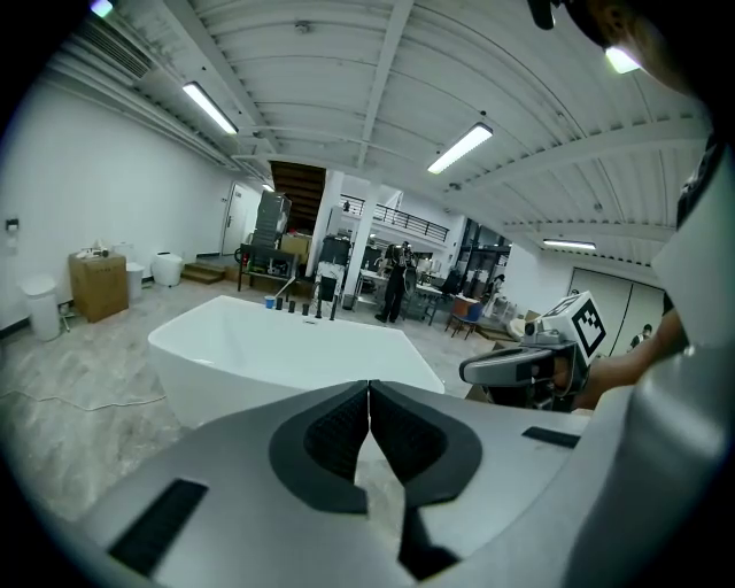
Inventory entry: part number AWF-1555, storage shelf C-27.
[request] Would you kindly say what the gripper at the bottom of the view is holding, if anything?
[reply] Nothing; its jaws are empty
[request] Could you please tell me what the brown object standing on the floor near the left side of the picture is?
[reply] It is a cardboard box.
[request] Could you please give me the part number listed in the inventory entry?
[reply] The part number is AWF-1555.
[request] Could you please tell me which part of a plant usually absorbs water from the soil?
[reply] The roots
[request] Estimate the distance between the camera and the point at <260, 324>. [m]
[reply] 1.12
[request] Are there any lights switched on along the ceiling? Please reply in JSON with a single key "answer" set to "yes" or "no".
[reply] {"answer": "yes"}
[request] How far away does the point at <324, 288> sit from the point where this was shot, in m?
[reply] 2.92
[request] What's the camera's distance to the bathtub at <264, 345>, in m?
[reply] 1.13
